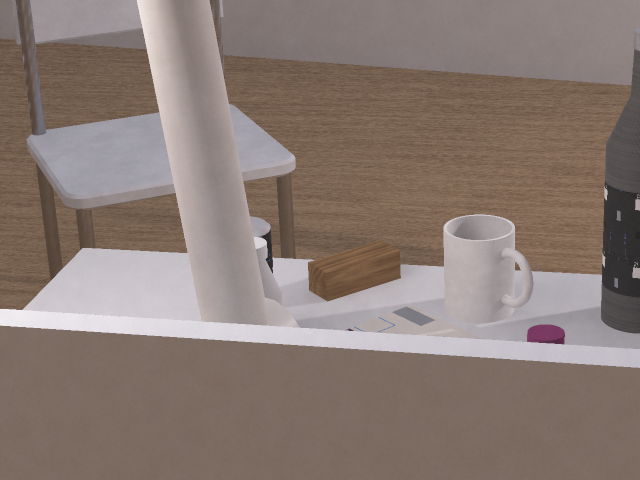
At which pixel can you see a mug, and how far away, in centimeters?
(482, 269), 148.6 centimeters

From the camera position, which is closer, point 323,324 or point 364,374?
point 364,374

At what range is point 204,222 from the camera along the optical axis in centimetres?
115.0

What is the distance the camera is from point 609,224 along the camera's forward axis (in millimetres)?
1452

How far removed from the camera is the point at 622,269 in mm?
1453

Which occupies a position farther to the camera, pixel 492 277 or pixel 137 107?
pixel 137 107

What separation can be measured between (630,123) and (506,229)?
0.186 m

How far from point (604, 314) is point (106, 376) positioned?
81.9 centimetres

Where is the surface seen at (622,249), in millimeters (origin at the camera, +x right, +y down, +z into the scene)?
(298, 9, 1446)

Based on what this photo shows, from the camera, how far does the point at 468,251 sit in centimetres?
148.2

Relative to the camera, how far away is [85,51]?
5314 millimetres

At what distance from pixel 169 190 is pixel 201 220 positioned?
1507 millimetres

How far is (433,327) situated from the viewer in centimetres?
150.5

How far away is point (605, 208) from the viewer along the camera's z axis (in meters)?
1.456

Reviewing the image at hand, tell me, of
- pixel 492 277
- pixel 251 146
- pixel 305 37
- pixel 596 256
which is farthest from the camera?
pixel 305 37

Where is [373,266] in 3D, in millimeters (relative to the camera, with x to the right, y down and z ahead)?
(58, 29, 1597)

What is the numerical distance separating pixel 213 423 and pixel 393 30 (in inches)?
165.10

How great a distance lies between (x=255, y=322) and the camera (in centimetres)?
118.3
